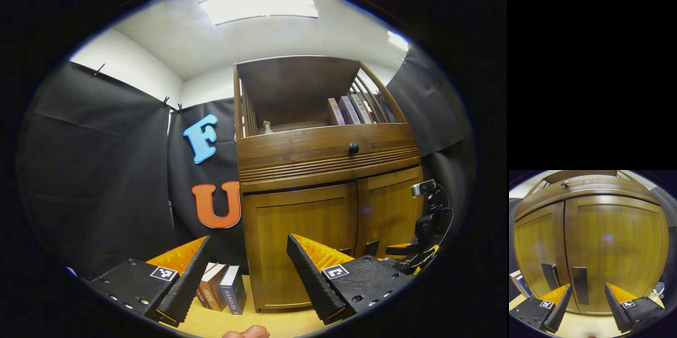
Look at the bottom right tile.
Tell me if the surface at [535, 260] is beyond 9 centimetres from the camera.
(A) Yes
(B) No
A
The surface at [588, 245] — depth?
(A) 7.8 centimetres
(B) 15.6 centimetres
B
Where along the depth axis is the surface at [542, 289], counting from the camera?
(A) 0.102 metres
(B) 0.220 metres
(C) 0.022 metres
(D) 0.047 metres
B
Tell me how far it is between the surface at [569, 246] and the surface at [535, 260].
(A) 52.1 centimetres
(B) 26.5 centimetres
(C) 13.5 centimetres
C
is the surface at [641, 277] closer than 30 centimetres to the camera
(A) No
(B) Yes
B
